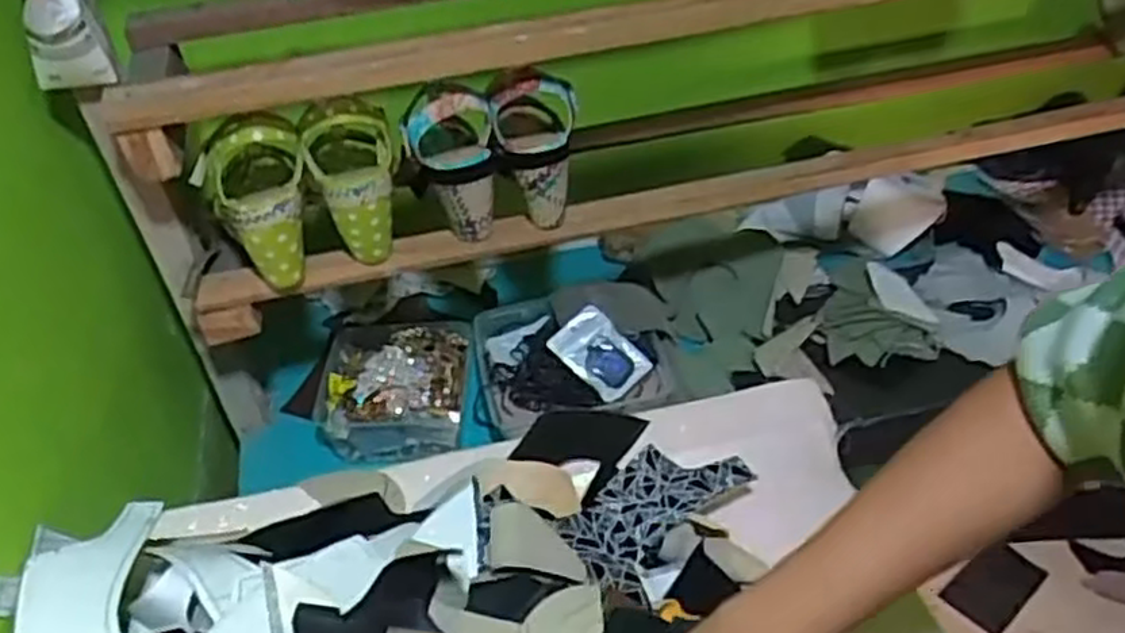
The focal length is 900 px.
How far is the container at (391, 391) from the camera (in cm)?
102.0
